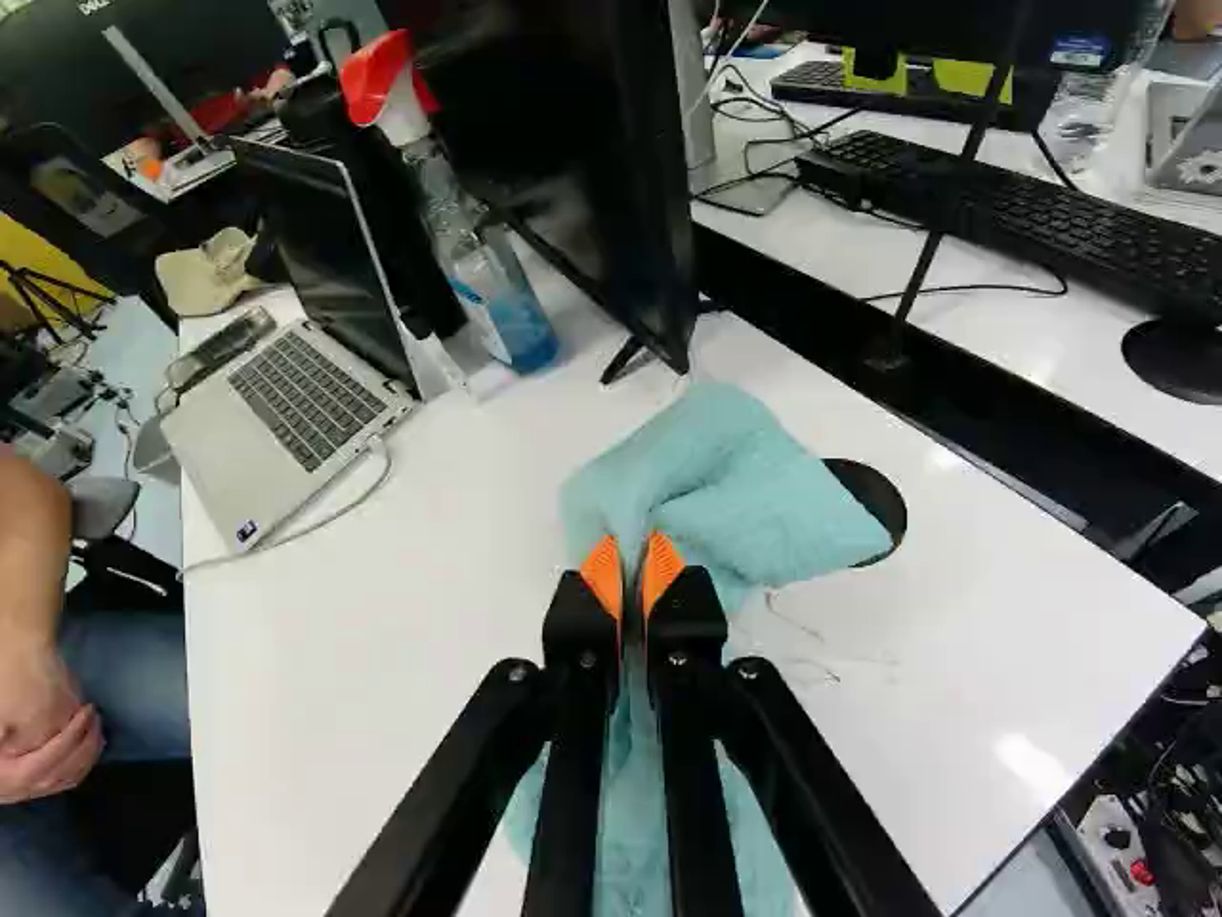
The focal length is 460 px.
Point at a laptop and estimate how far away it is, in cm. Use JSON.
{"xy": [273, 425], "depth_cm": 51.6}
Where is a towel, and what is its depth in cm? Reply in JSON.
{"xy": [715, 476], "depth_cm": 21.5}
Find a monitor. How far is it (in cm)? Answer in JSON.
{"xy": [308, 199], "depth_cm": 43.1}
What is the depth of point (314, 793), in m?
0.301
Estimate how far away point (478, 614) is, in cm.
35.0
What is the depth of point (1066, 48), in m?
0.337
